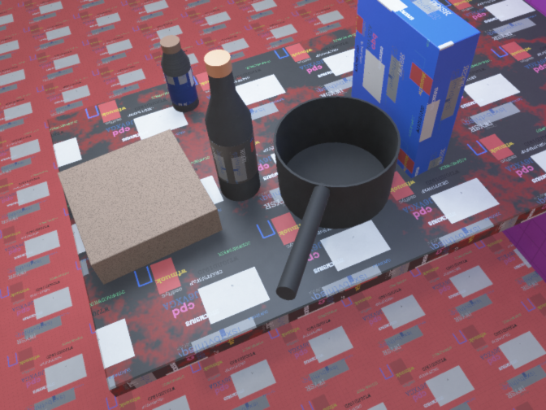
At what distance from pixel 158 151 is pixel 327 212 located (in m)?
0.264

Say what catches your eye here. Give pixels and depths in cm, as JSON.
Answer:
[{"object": "bottle", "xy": [178, 75], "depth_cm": 83.1}, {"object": "pot", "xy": [332, 158], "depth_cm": 80.4}, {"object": "box", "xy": [138, 205], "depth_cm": 71.3}]

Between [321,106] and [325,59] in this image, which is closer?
[321,106]

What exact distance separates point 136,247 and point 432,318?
87.6cm

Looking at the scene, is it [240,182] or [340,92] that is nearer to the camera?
[240,182]

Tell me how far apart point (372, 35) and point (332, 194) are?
22.8 cm

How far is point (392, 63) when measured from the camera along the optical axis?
690mm

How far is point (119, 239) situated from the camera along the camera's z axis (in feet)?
2.235

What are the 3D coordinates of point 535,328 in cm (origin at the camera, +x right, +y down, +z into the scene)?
(64.0, 30.1, 126.6)

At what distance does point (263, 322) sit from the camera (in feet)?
2.142

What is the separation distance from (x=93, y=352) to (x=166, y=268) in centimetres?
72.6

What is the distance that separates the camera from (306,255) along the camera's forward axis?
1.895ft

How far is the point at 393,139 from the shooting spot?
722 mm

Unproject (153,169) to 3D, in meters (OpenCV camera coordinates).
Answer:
(-0.170, -0.050, 0.751)

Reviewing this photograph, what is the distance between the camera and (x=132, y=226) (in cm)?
69.2

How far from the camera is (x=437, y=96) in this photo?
65.7 cm

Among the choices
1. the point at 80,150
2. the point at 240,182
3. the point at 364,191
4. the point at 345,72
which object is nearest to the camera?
the point at 364,191

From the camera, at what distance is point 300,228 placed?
60.5cm
